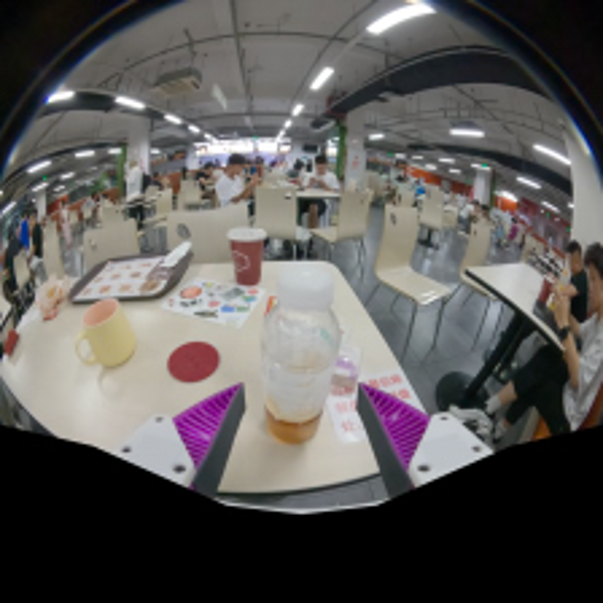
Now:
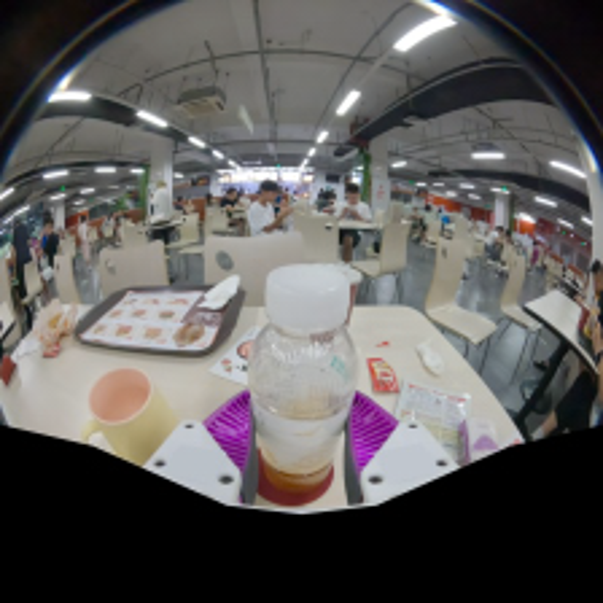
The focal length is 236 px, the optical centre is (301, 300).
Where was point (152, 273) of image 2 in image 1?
[126, 246]
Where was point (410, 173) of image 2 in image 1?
[388, 145]
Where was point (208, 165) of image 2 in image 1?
[185, 139]
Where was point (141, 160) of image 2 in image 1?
[119, 140]
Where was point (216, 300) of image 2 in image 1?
[171, 261]
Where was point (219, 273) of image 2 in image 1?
[178, 241]
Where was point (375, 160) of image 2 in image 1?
[351, 132]
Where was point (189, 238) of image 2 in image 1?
[164, 212]
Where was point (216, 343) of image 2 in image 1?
[165, 289]
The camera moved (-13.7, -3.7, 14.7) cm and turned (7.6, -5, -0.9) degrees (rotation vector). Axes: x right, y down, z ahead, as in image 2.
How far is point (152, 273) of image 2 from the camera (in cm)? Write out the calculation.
Match in image 1: (126, 246)
Lens distortion: too large to triangulate
Depth ≈ 73.1 cm
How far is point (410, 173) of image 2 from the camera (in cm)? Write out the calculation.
Match in image 1: (388, 145)
Lens distortion: too large to triangulate
Depth ≈ 638.5 cm
